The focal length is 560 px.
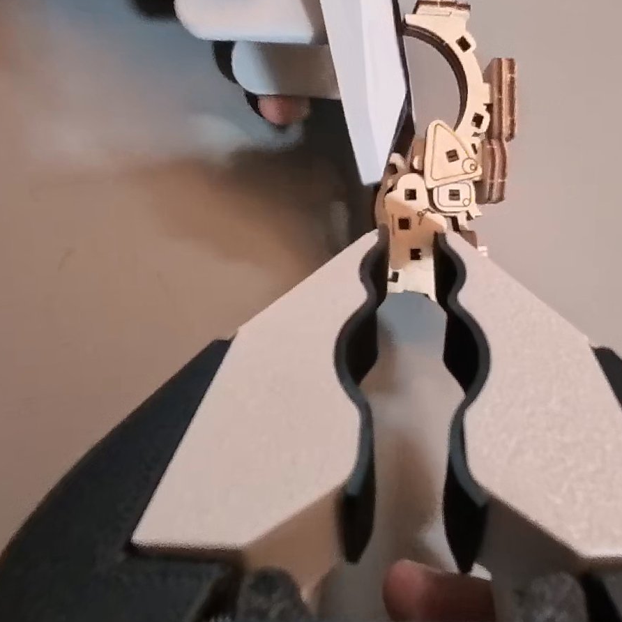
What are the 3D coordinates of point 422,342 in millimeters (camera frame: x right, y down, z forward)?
(37, 10, 177)

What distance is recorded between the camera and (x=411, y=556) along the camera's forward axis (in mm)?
155

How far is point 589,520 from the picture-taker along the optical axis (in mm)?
63

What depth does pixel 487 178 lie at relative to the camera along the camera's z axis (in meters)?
0.15

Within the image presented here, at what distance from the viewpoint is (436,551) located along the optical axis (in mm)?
156

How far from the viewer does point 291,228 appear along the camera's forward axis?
0.19 meters

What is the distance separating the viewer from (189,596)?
0.06 meters

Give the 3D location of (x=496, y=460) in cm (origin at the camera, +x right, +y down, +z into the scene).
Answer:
(2.5, 2.0, 7.2)

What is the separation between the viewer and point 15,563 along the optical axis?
2.78 inches

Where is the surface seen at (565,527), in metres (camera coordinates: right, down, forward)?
(0.030, 0.026, 0.063)

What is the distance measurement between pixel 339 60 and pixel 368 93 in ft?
0.04

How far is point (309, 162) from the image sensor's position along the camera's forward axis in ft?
0.65

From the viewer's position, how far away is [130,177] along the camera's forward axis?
192mm
